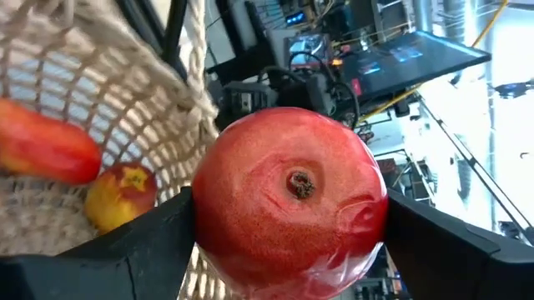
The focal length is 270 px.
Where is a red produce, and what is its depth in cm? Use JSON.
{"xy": [289, 187], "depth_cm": 8.6}
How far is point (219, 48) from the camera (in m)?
0.840
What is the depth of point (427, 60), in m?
0.812
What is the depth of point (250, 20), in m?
0.877
